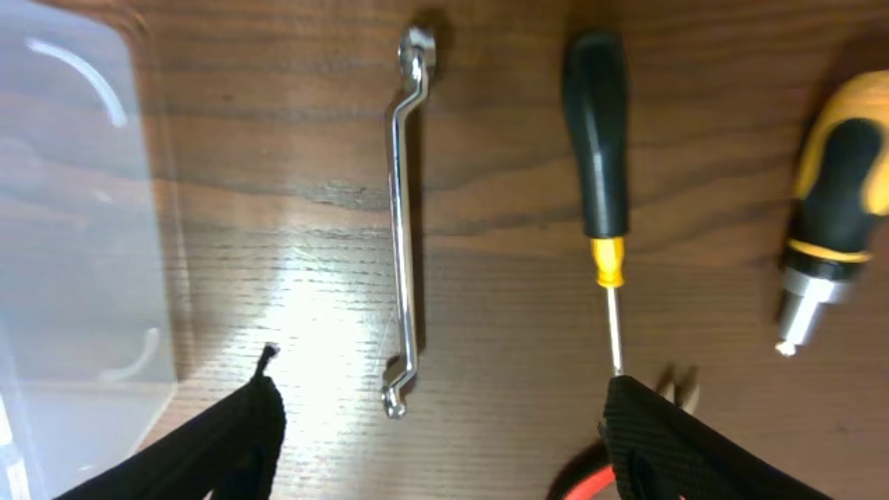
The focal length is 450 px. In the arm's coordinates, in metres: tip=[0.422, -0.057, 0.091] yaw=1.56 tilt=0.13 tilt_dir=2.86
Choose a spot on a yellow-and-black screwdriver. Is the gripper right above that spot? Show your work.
Yellow-and-black screwdriver: at (841, 193)
Where the gripper would land: (433, 255)
Offset right in the image ≈ 0.148 m
Offset up in the image ≈ 0.033 m
Image right, in the arm's axes = (cos(yaw), sin(yaw)) = (cos(1.56), sin(1.56)) = (0.011, 1.000)
Image up, in the arm's axes = (-sin(yaw), cos(yaw)) = (-1.000, 0.011)
Move = offset right * image right + offset up * image up = 0.148 * (0.011, 1.000) + 0.033 * (-1.000, 0.011) = (-0.031, 0.148) m
Goal = tip + move = (0.422, -0.057) + (-0.031, 0.148) = (0.391, 0.091) m
Distance to move = sqrt((-0.031)^2 + 0.148^2) = 0.151 m
Lined up (within 0.02 m)? 0.151 >= 0.02, so no
